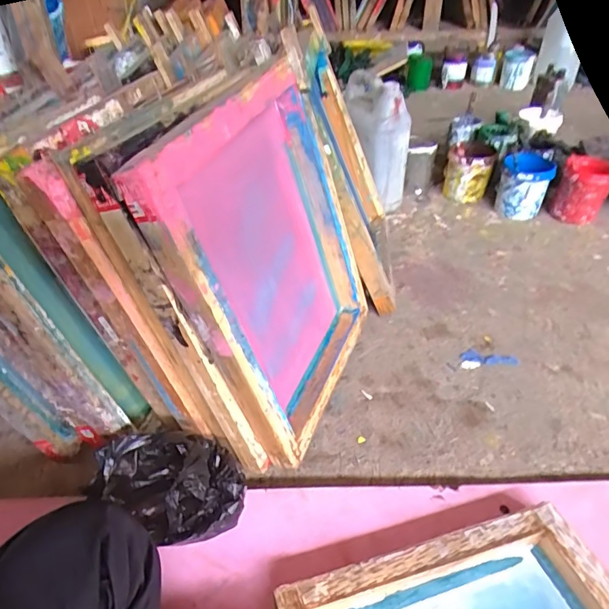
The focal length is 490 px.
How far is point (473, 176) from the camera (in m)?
1.29
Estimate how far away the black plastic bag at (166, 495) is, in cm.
66.4
